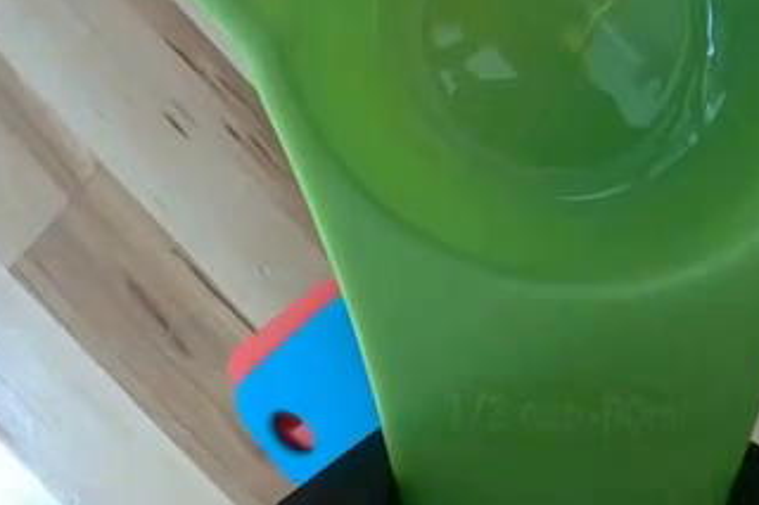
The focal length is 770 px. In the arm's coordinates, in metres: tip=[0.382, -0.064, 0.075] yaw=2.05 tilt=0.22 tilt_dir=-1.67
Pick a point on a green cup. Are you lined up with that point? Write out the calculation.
Green cup: pixel (587, 69)
Where the gripper would land: (555, 449)
Gap right in the image ≈ 0.003 m
Gap up in the image ≈ 0.050 m
Image right, in the arm's axes = (cos(yaw), sin(yaw)) = (cos(2.05), sin(2.05)) = (-0.461, 0.887)
Image up, in the arm's axes = (-sin(yaw), cos(yaw)) = (-0.887, -0.461)
Move = gap right × image right + gap up × image up = 0.003 × (-0.461, 0.887) + 0.050 × (-0.887, -0.461) = (-0.046, -0.020) m
Target = tip + move = (0.382, -0.064) + (-0.046, -0.020) = (0.336, -0.084) m
Length of the move = √((-0.046)² + (-0.020)²) = 0.050 m
Lined up (within 0.02 m)? 0.050 ≥ 0.02, so no
